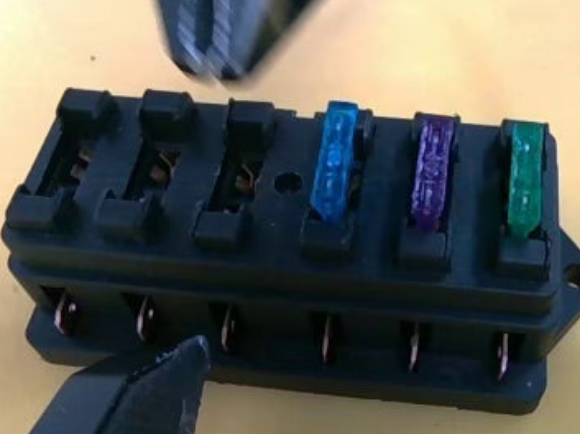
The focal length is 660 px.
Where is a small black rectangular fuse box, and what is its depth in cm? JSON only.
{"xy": [357, 253], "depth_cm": 10.6}
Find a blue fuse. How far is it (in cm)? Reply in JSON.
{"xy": [331, 184], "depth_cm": 10.7}
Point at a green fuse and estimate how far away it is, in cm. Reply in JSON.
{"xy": [524, 171], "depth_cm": 10.7}
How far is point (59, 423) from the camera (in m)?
0.067
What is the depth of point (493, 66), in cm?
16.6
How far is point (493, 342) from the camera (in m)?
0.114
